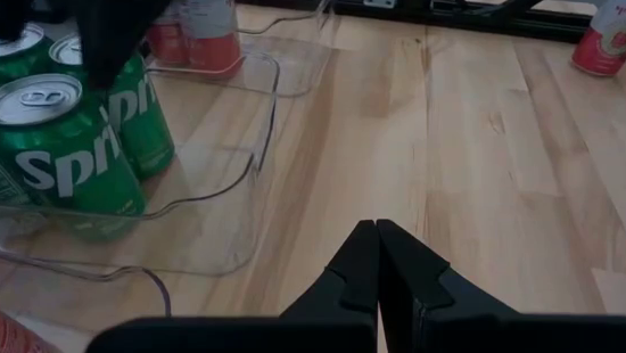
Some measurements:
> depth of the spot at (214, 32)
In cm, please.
43.7 cm
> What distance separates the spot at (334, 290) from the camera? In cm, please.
6.5 cm
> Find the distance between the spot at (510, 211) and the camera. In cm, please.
34.1 cm
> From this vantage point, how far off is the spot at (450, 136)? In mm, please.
416 mm
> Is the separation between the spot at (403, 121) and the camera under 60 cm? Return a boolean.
true
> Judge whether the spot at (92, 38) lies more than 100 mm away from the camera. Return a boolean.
true
